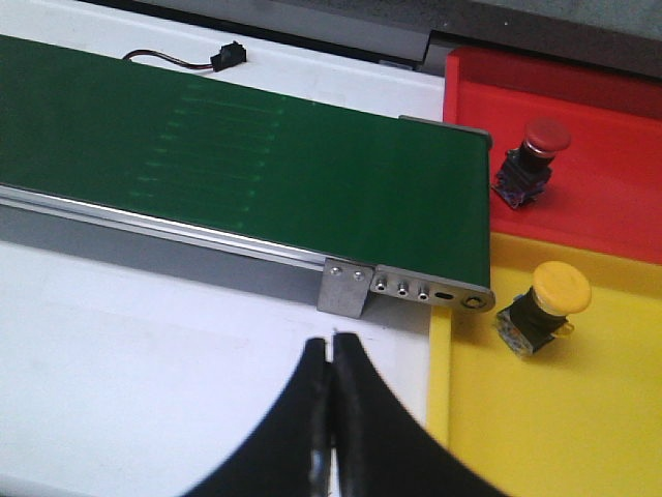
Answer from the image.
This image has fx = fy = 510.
Report the point-to-point distance between the white table at column 136, row 353 and the red button at column 533, row 155.
1) 7.4in
2) 13.5in
2)
Report the point-to-point distance between the yellow tray at column 548, row 415 and point column 171, row 172.
1) 6.1in
2) 12.3in
2)
Report the point-to-point distance between point column 379, row 386 and the red tray at column 600, row 186.
1) 39.5in
2) 81.8in
3) 9.2in
4) 19.0in
4)
